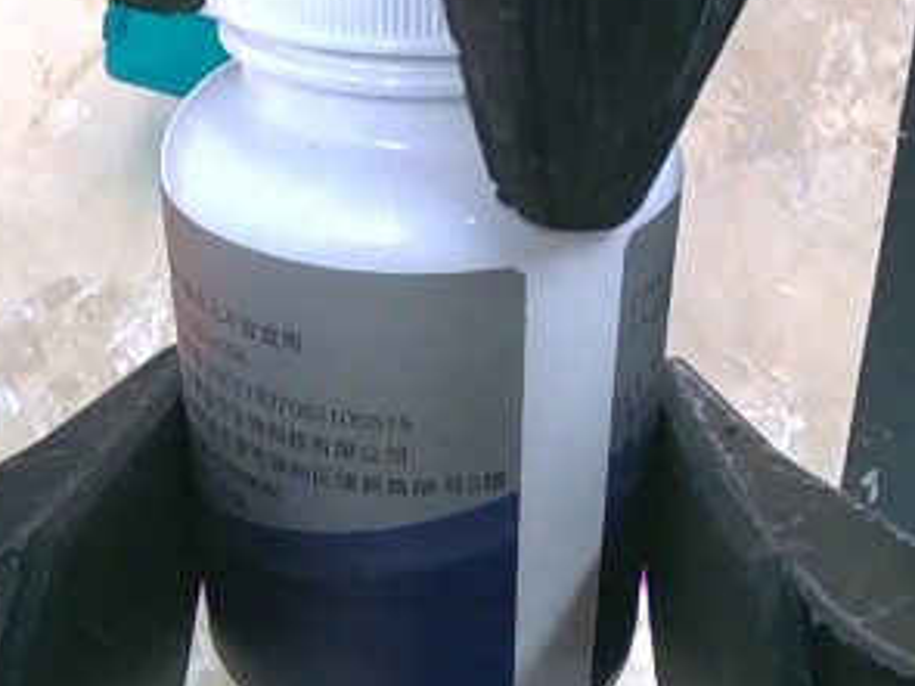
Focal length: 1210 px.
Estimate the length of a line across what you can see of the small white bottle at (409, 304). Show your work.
True size: about 4.6 cm
Edges: (174, 279), (664, 332)
Size in pixels = sqrt((664 - 174)^2 + (332 - 279)^2) = 493 px
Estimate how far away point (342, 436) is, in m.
0.105
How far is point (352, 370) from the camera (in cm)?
10.2
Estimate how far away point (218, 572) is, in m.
0.122
